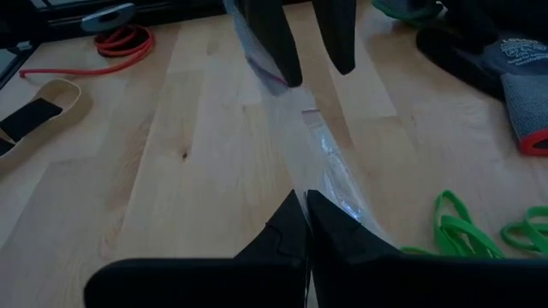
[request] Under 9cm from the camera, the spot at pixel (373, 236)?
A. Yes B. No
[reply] A. Yes
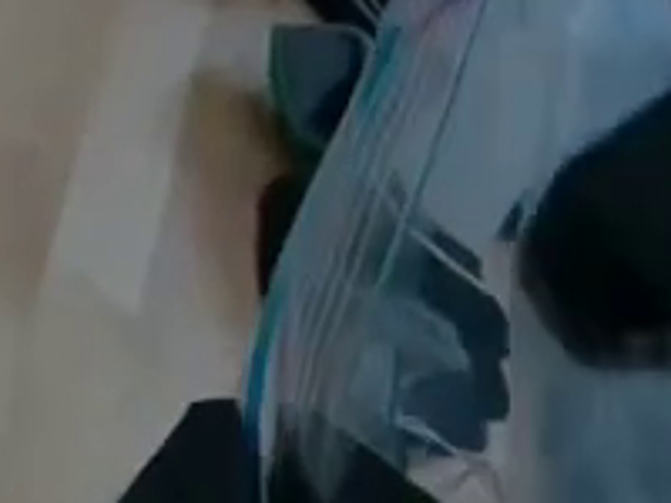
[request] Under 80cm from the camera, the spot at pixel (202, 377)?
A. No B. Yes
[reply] B. Yes
